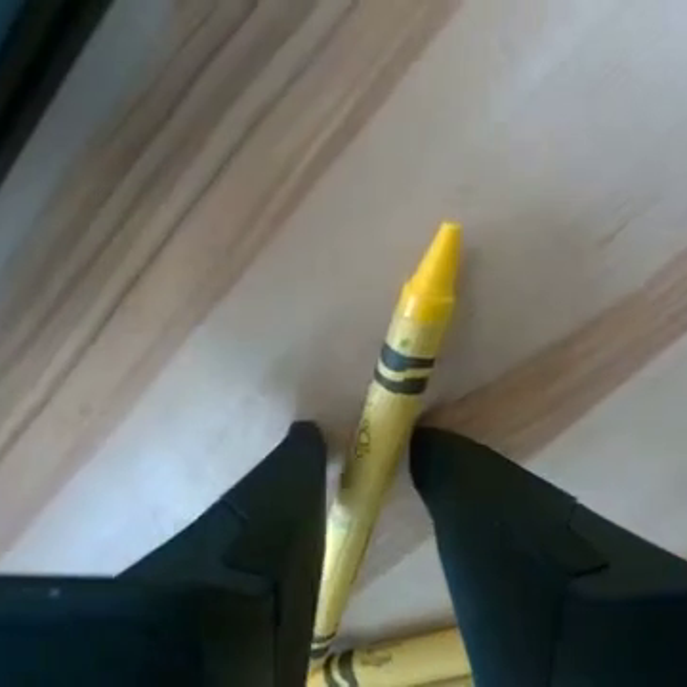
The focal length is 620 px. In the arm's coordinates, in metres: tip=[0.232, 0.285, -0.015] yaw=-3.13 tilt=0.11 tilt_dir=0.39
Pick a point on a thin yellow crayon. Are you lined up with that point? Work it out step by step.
Thin yellow crayon: at (397, 380)
Spot straight below the gripper: (387, 456)
Error right in the picture ≈ 0.001 m
Error up in the picture ≈ 0.021 m
Picture right, in the arm's axes = (cos(yaw), sin(yaw)) = (cos(-3.13), sin(-3.13)) = (-1.000, -0.012)
Picture up, in the arm's axes = (-sin(yaw), cos(yaw)) = (0.012, -1.000)
Move = error right × picture right + error up × picture up = 0.001 × (-1.000, -0.012) + 0.021 × (0.012, -1.000) = (-0.001, -0.021) m
Goal = tip + move = (0.232, 0.285) + (-0.001, -0.021) = (0.231, 0.264) m
Distance to move = √((-0.001)² + (-0.021)²) = 0.021 m
Lined up (within 0.02 m)? 0.021 ≥ 0.02, so no
